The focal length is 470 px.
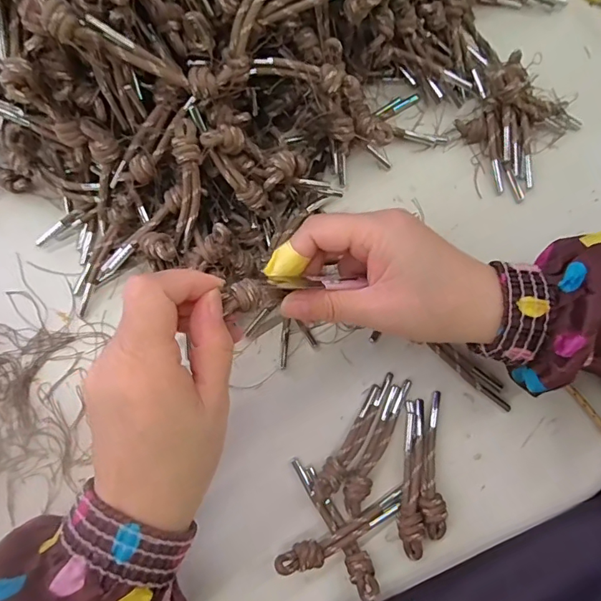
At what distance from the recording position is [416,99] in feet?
1.219

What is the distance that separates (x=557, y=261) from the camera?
245 mm

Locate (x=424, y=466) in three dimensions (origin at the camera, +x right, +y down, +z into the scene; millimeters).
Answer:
(77, 103, 282)

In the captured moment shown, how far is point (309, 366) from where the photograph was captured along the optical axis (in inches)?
12.50

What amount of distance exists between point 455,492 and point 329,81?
269 millimetres

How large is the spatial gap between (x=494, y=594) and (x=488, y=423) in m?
0.098

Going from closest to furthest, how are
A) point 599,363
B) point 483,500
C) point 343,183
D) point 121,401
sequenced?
point 121,401 → point 599,363 → point 483,500 → point 343,183

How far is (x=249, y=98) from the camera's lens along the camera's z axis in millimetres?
336

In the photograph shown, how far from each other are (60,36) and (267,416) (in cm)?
23.3

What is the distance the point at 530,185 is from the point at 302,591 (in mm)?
318

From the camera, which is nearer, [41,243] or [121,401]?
[121,401]

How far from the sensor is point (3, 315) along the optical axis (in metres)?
0.338

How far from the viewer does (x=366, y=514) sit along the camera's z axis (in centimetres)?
28.0

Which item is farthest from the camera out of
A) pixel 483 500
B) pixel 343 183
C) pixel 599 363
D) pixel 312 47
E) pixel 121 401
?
pixel 343 183

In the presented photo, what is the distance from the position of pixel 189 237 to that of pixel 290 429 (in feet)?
0.462

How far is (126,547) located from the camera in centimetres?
20.5

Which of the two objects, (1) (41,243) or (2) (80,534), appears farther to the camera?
(1) (41,243)

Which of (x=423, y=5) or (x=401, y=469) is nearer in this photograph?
(x=401, y=469)

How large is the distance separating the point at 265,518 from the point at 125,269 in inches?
7.54

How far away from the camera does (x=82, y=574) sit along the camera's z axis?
0.204 meters

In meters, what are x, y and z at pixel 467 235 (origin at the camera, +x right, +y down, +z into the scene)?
(0.122, -0.047, 0.339)

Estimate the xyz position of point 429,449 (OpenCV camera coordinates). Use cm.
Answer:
(8.1, 9.4, 28.6)

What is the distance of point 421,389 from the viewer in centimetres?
30.4
